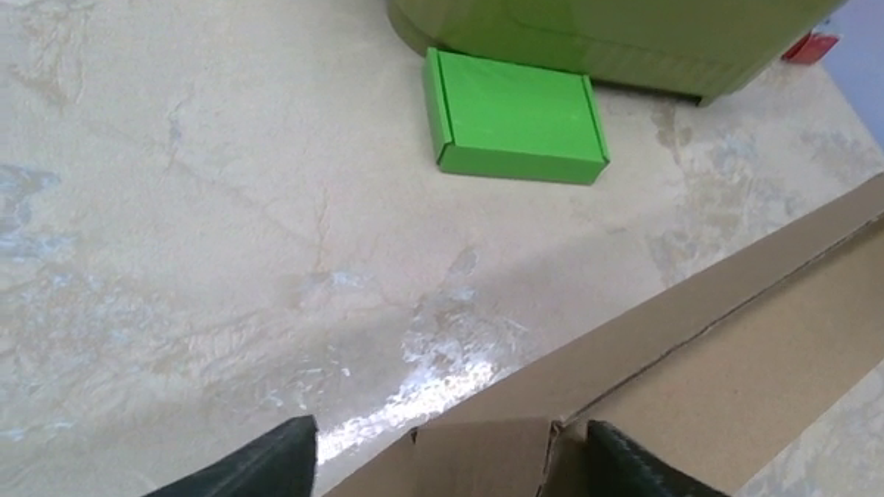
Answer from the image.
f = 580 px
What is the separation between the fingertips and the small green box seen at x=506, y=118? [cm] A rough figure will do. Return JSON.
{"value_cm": 31}

